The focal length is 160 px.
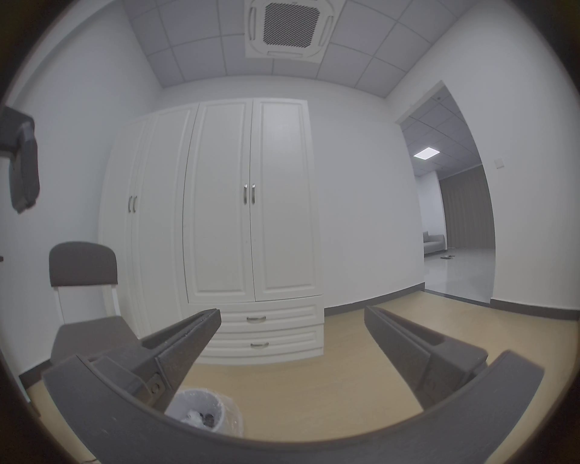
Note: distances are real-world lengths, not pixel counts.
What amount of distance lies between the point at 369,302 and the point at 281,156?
1633 millimetres

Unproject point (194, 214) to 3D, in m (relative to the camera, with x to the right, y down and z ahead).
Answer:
(-0.544, -0.099, 0.803)

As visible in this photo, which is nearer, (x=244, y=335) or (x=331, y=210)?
(x=244, y=335)

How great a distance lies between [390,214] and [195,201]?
187.9cm

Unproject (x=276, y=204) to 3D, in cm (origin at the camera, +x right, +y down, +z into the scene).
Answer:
(-7.7, -15.9, 87.7)

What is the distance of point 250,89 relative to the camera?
1.344 m

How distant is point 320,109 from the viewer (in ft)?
5.019

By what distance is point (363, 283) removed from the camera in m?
1.515

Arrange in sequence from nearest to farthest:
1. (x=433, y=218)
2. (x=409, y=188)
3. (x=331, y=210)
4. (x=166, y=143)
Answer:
(x=166, y=143)
(x=331, y=210)
(x=409, y=188)
(x=433, y=218)

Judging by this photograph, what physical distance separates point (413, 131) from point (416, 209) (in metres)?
2.246

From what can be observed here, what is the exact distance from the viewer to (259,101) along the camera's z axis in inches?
35.44

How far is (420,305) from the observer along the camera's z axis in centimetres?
127.1

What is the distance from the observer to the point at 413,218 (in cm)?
168.1

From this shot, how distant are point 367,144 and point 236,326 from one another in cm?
216.8

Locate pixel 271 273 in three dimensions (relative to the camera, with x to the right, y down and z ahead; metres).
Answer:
(-0.106, 0.229, 0.851)

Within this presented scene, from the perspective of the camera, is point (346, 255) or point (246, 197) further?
point (346, 255)

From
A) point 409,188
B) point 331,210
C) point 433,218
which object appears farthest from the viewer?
point 433,218

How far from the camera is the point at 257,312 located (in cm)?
81.3

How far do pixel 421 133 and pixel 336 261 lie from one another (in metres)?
3.600

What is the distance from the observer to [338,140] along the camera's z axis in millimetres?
1542

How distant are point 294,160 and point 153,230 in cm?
96.1

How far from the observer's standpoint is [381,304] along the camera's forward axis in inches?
58.91

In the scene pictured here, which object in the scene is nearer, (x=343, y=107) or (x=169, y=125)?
(x=169, y=125)
